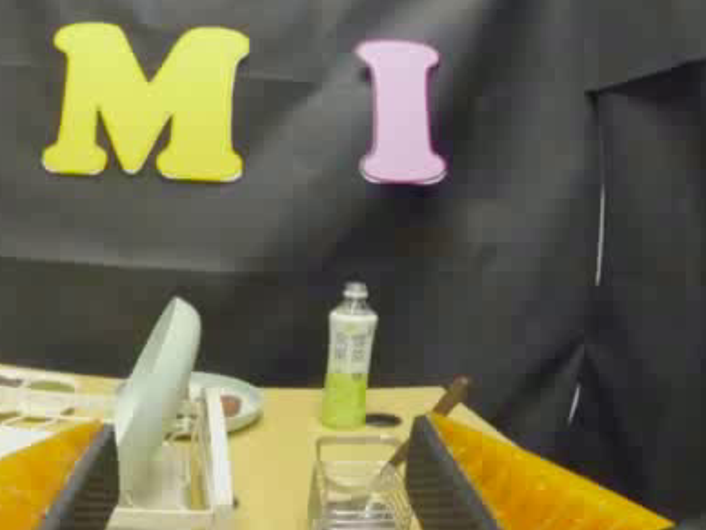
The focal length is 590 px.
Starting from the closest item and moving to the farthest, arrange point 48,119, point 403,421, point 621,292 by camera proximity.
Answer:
point 403,421
point 48,119
point 621,292

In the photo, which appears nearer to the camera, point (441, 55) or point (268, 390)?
point (268, 390)

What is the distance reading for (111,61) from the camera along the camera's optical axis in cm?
91.1

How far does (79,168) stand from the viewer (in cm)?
91.3

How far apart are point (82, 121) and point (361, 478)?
816mm

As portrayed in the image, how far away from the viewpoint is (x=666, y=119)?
3.099 feet

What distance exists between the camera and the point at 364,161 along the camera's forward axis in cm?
105.2

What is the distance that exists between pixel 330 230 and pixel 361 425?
430 mm

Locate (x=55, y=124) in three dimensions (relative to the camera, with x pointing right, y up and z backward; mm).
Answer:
(-510, 270, -892)

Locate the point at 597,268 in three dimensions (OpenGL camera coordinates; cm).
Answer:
(51.5, -2.1, -115.8)

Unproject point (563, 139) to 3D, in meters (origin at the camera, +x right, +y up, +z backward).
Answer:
(0.442, 0.282, -1.135)

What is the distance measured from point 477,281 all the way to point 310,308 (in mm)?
331

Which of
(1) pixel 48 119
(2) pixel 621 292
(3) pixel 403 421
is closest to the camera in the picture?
(3) pixel 403 421

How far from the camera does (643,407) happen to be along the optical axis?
971 mm

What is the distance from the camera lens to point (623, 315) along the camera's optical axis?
106.2 cm

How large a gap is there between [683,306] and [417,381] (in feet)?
1.71

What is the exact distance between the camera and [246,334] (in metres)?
1.01

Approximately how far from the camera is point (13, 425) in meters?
0.58

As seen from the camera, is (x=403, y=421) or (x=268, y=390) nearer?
(x=403, y=421)

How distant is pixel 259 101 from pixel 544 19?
660 millimetres

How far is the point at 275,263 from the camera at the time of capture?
1021mm

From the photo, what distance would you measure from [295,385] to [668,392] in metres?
0.68

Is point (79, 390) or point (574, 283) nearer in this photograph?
point (79, 390)
